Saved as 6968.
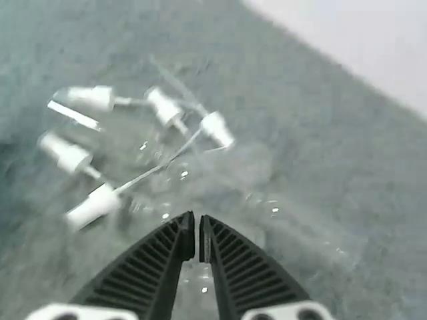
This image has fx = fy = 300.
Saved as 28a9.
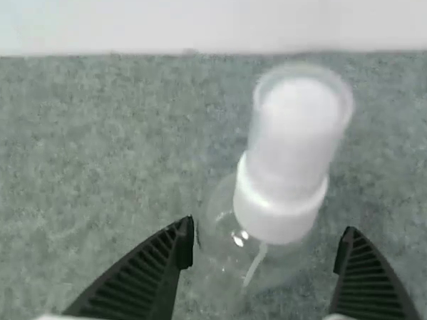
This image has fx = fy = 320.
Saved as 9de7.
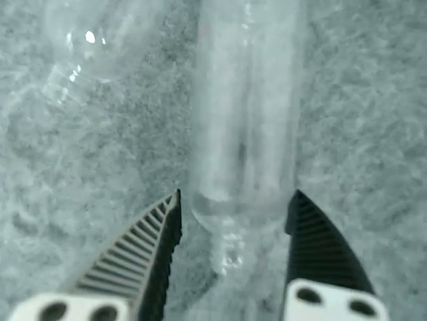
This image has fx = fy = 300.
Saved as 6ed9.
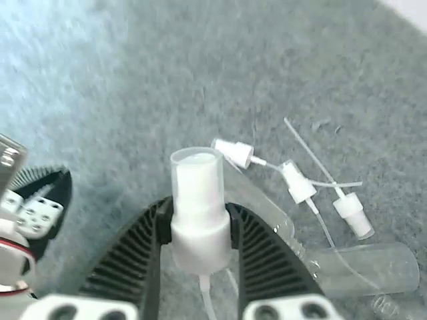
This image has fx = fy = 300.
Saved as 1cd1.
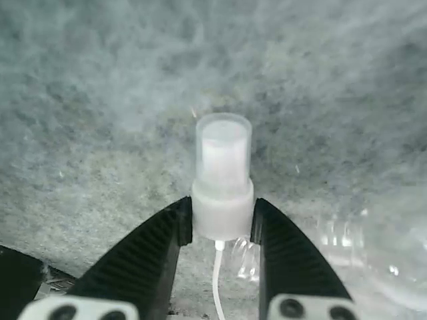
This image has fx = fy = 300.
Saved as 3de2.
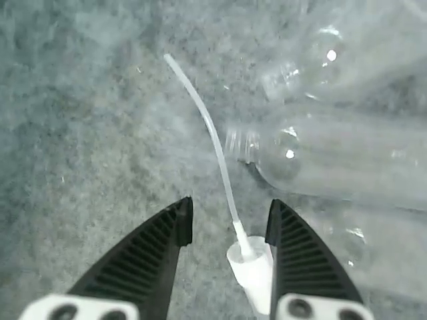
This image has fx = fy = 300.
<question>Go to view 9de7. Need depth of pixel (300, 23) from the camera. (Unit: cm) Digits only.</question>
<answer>14.7</answer>
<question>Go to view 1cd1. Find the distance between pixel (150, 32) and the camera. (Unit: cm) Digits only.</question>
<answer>8.6</answer>
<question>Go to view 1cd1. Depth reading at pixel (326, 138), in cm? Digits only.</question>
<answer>10.6</answer>
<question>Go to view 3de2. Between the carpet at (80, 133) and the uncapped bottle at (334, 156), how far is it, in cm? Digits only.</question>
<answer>13.5</answer>
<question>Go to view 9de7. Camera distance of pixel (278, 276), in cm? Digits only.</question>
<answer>15.0</answer>
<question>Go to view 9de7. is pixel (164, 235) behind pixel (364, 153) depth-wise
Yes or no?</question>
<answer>No.</answer>
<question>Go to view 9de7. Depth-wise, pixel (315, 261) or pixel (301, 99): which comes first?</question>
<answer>pixel (315, 261)</answer>
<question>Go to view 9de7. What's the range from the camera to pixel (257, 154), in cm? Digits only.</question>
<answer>14.8</answer>
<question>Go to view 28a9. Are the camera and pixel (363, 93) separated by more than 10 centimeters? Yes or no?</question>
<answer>Yes.</answer>
